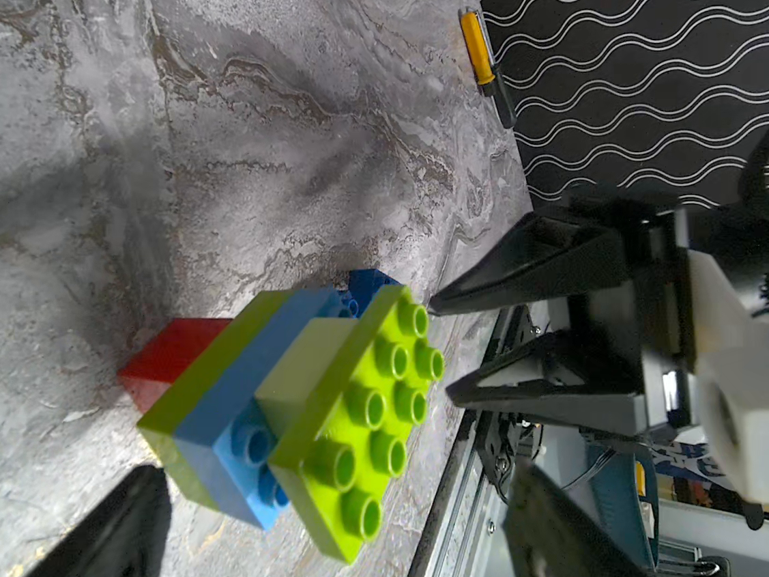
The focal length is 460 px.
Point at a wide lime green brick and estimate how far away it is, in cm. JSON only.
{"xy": [342, 405], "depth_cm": 11.3}
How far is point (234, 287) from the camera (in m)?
0.222
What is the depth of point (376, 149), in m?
0.341
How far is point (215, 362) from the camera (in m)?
0.147
